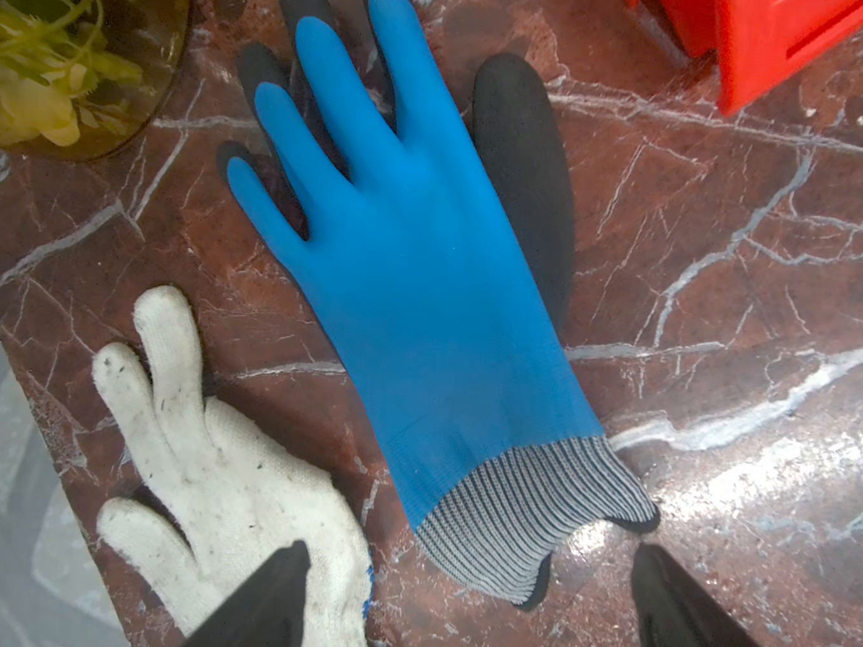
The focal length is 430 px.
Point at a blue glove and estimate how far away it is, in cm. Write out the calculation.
Pixel: (420, 263)
Endpoints: (295, 44), (546, 558)
Span in the image = √((546 - 295)² + (558 - 44)²) = 572 px
Actual span ≈ 19.0 cm
Depth = focal length × actual span / span in the image = 430 × 19.0 / 572 = 14.3 cm
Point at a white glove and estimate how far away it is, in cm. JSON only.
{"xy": [227, 476], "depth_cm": 19.0}
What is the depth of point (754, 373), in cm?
15.8
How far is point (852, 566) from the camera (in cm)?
15.7
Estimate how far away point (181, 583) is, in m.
0.21
